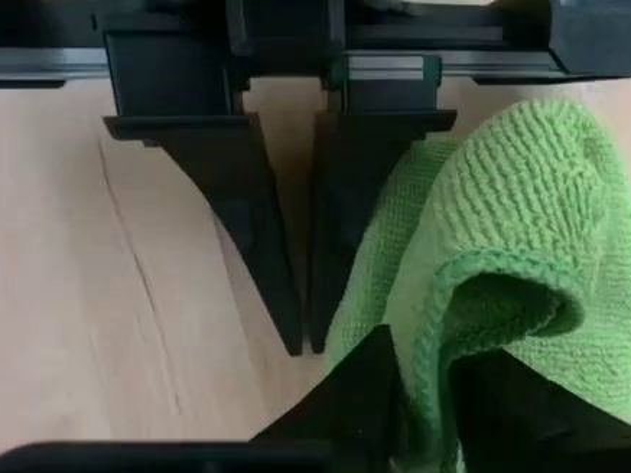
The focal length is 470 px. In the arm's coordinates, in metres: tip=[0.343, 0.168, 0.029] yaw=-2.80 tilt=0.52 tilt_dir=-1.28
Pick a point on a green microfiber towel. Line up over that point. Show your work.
Green microfiber towel: pixel (546, 217)
Spot straight below the gripper: (431, 342)
Error right in the picture ≈ 0.018 m
Error up in the picture ≈ 0.022 m
Picture right, in the arm's axes = (cos(yaw), sin(yaw)) = (cos(-2.80), sin(-2.80)) = (-0.942, -0.335)
Picture up, in the arm's axes = (-sin(yaw), cos(yaw)) = (0.335, -0.942)
Move = error right × picture right + error up × picture up = 0.018 × (-0.942, -0.335) + 0.022 × (0.335, -0.942) = (-0.010, -0.027) m
New position = tip + move = (0.343, 0.168) + (-0.010, -0.027) = (0.333, 0.141) m
Distance to move = √((-0.010)² + (-0.027)²) = 0.029 m
Lined up before the move (within 0.02 m)? 0.029 ≥ 0.02, so no
